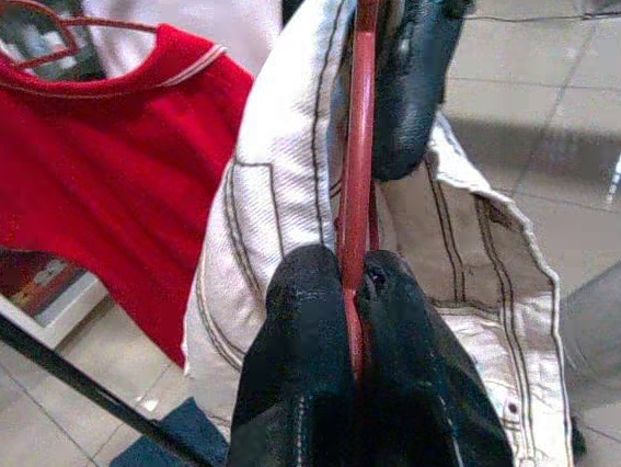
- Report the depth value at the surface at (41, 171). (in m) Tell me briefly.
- The surface at (41, 171) is at a depth of 0.527 m.
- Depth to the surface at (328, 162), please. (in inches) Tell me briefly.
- The surface at (328, 162) lies at roughly 4.6 in from the camera.
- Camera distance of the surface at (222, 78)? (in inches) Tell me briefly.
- Relative to the camera, the surface at (222, 78) sits at a depth of 19.9 in.
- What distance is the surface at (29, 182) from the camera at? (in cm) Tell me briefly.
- The surface at (29, 182) is at a depth of 53.3 cm.
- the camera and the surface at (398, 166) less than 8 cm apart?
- No
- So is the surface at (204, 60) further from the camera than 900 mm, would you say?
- No
